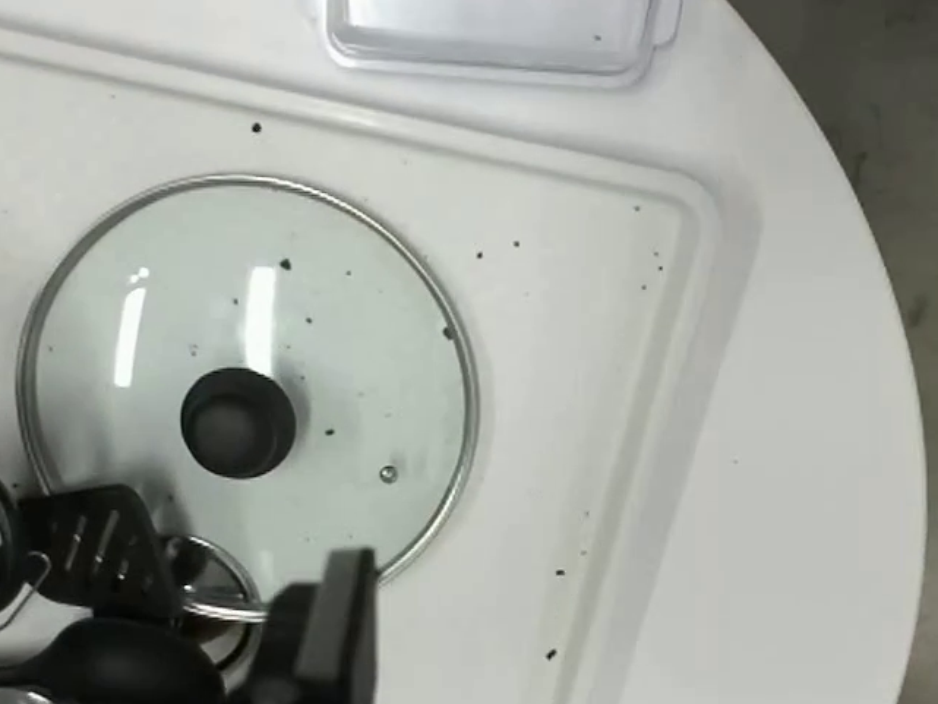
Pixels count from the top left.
<question>Width across the black knob, please. I need it in millimetres. Roughly is fine. Use a full sentence.</question>
<answer>A grasp on the black knob requires a jaw opening of about 57 millimeters.</answer>
